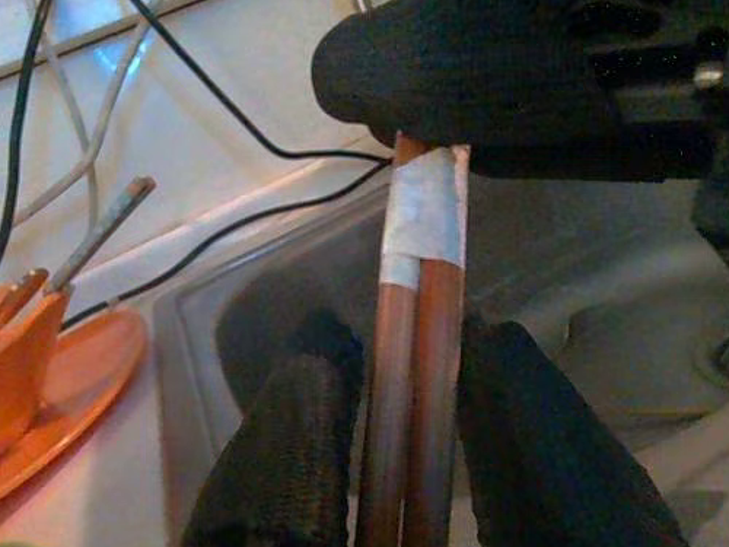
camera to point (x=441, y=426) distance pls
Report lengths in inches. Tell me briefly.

Approximately 3.4 in.

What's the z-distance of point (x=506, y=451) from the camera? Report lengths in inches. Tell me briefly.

Close to 2.9 in.

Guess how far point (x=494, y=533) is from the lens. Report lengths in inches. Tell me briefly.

Estimated at 2.9 in.

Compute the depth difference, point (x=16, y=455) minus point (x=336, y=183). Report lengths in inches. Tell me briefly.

My estimate is -10.6 in.

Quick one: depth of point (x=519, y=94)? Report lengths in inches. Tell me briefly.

It's about 3.6 in away.

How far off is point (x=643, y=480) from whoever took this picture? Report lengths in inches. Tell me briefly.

About 2.6 in.

